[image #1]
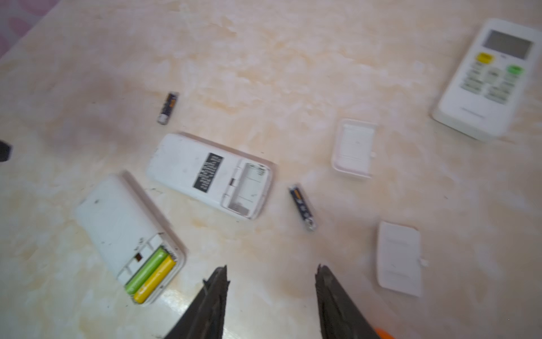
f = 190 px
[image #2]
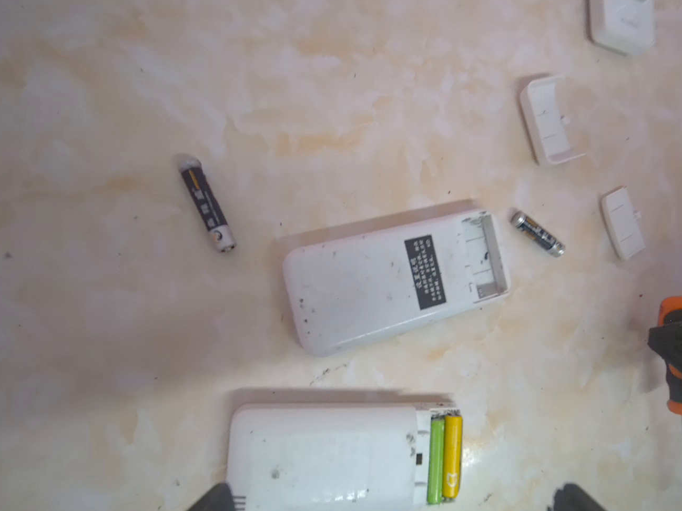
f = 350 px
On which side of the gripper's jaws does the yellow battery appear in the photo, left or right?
Right.
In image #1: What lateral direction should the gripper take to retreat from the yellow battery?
Right.
